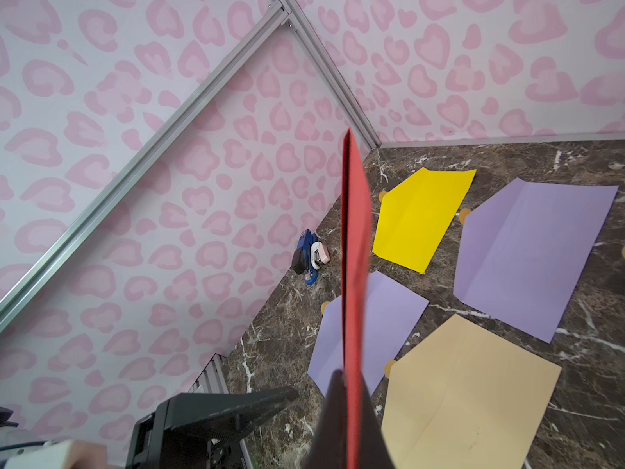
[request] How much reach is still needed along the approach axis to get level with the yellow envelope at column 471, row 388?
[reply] ~15.2 cm
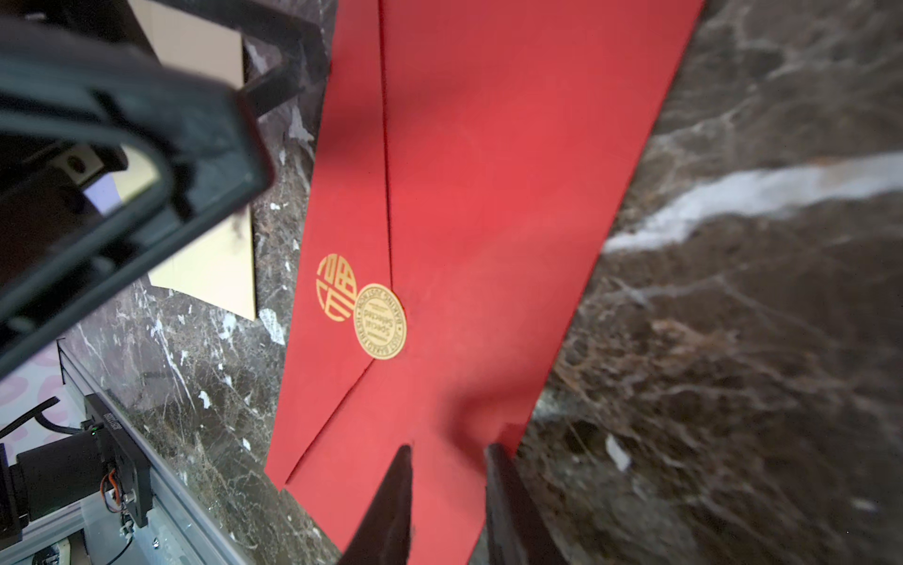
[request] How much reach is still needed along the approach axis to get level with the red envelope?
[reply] ~3.4 cm
